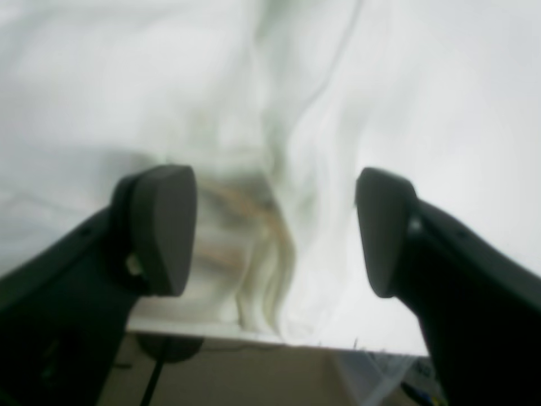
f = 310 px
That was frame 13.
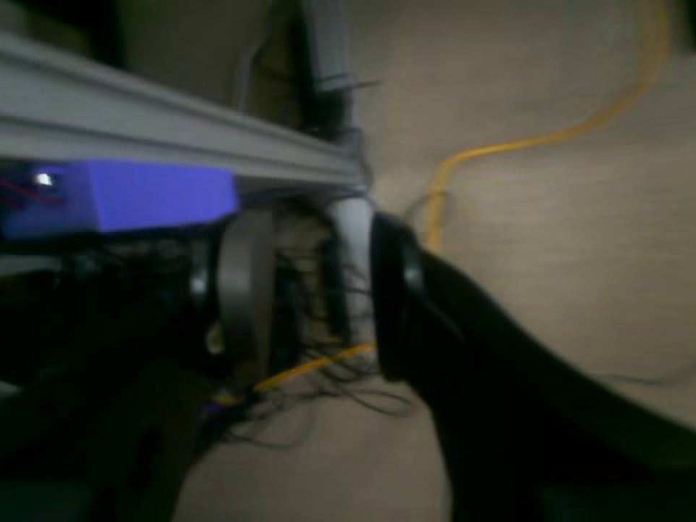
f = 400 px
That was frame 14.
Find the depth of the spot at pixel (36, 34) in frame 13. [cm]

20.0 cm

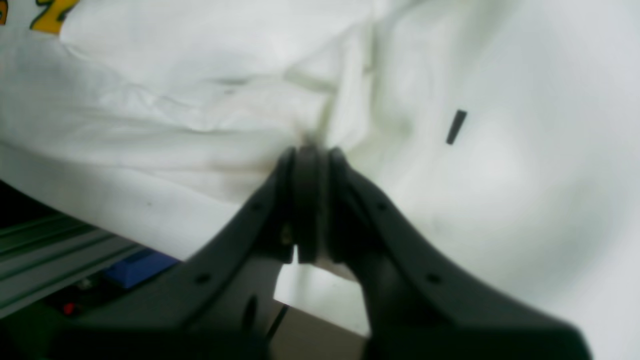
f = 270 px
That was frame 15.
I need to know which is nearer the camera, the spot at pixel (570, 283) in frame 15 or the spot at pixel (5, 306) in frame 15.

the spot at pixel (570, 283) in frame 15

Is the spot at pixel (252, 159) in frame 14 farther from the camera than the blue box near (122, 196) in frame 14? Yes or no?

yes

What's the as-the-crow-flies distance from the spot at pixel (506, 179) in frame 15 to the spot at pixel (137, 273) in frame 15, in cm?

46.3 cm

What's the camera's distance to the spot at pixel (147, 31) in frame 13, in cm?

20.7 cm

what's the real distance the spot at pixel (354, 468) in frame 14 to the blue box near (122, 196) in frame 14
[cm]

88.3 cm

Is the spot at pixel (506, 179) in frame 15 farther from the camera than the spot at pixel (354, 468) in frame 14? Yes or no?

no

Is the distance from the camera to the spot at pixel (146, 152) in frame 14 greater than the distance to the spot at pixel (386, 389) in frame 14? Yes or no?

no

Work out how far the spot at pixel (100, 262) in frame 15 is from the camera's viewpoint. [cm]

34.1 cm

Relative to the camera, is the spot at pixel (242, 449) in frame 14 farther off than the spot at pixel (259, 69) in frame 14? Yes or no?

yes

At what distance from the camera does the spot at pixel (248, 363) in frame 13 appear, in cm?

105.4 cm

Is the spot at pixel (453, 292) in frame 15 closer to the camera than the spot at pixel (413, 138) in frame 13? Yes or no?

yes

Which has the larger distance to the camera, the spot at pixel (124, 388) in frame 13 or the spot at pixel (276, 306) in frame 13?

the spot at pixel (124, 388) in frame 13

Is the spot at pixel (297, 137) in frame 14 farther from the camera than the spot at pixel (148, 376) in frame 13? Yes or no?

no

